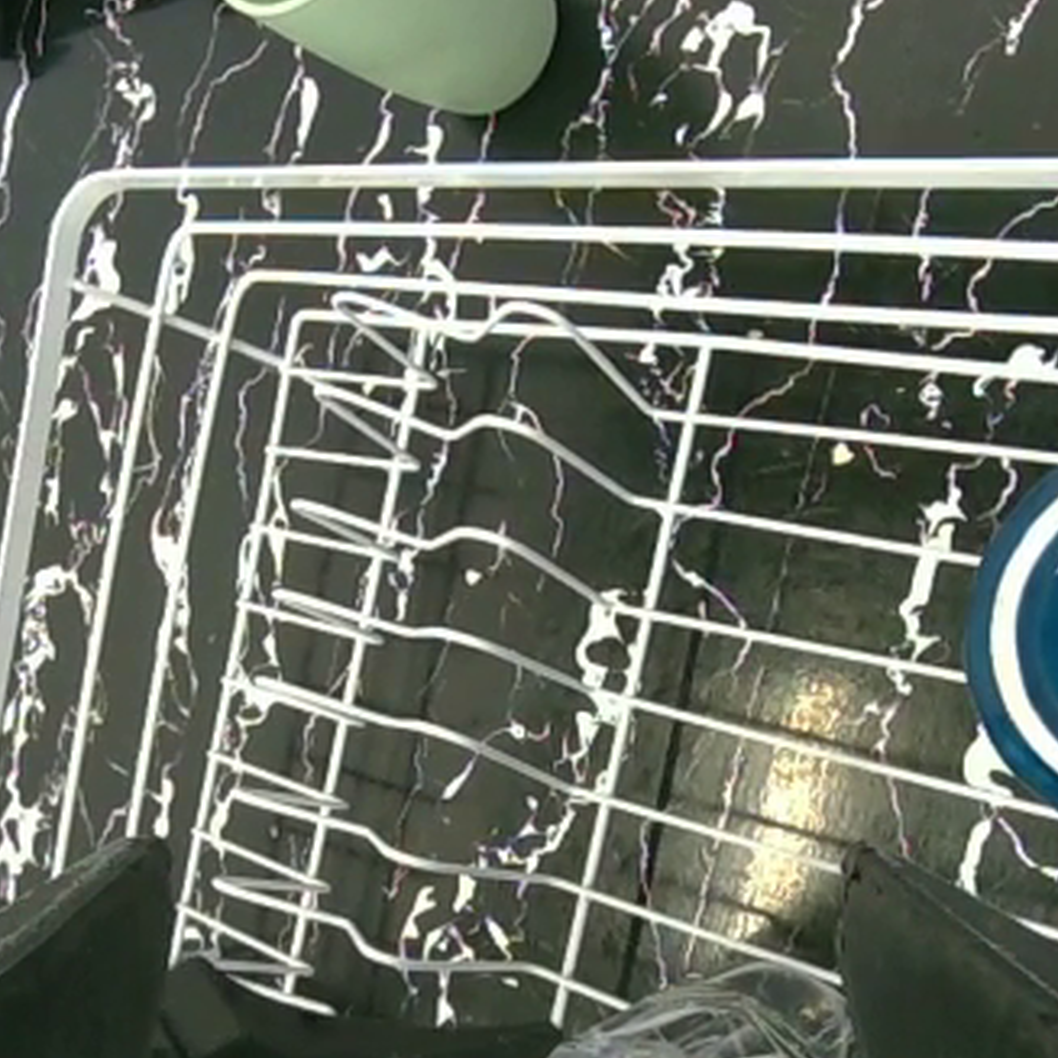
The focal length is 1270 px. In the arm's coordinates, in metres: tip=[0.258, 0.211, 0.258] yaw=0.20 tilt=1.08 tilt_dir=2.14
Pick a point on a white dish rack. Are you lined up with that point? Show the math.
White dish rack: at (532, 668)
Where the gripper would land if lowered vertically: (1000, 850)
Error right in the image ≈ -0.147 m
Error up in the image ≈ 0.061 m
Image right, in the arm's axes = (cos(yaw), sin(yaw)) = (cos(0.20), sin(0.20)) = (0.980, 0.199)
Image up, in the arm's axes = (-sin(yaw), cos(yaw)) = (-0.199, 0.980)
Move = error right · image right + error up · image up = -0.147 · (0.980, 0.199) + 0.061 · (-0.199, 0.980) = (-0.156, 0.031) m
Goal = tip + move = (0.258, 0.211) + (-0.156, 0.031) = (0.102, 0.242) m
Length of the move = √((-0.156)² + 0.031²) = 0.159 m
Lined up (within 0.02 m)? 0.159 ≥ 0.02, so no
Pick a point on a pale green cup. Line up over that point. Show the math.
Pale green cup: at (438, 11)
Where the gripper would land if lowered vertically: (1000, 850)
Error right in the image ≈ -0.134 m
Error up in the image ≈ 0.256 m
Image right, in the arm's axes = (cos(yaw), sin(yaw)) = (cos(0.20), sin(0.20)) = (0.980, 0.199)
Image up, in the arm's axes = (-sin(yaw), cos(yaw)) = (-0.199, 0.980)
Move = error right · image right + error up · image up = -0.134 · (0.980, 0.199) + 0.256 · (-0.199, 0.980) = (-0.182, 0.224) m
Goal = tip + move = (0.258, 0.211) + (-0.182, 0.224) = (0.076, 0.435) m
Length of the move = √((-0.182)² + 0.224²) = 0.289 m
Already lined up (within 0.02 m)? 0.289 ≥ 0.02, so no
